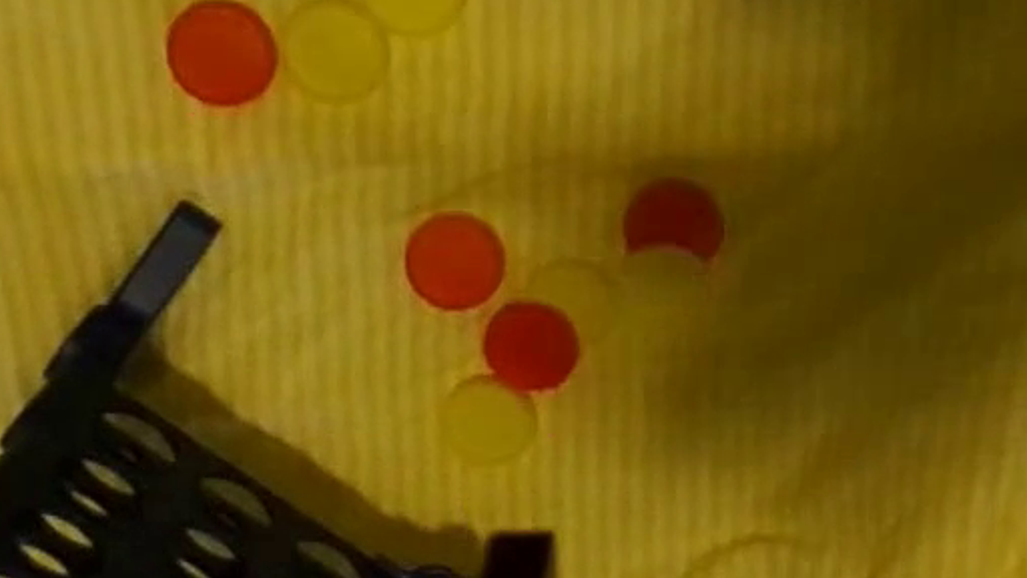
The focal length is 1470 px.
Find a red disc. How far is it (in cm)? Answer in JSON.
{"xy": [458, 251], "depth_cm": 48.3}
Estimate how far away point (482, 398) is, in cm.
50.4
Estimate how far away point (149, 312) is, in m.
0.479
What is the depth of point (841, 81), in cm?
46.3
